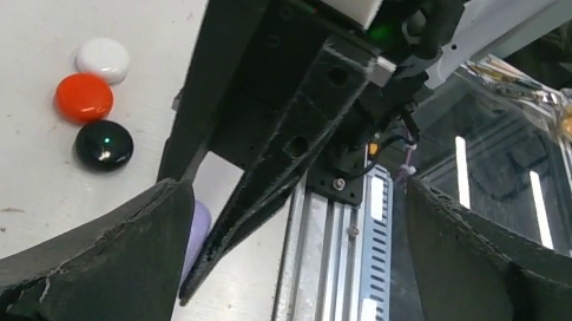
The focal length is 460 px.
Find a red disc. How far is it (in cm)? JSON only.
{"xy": [84, 98], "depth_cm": 41.3}
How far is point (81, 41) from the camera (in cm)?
46.3
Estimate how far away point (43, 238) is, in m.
0.36
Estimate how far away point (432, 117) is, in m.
0.69
